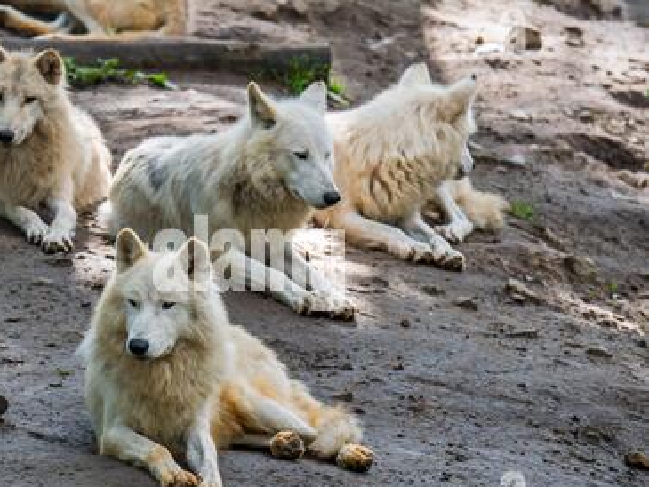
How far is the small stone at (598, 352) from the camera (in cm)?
1742.2
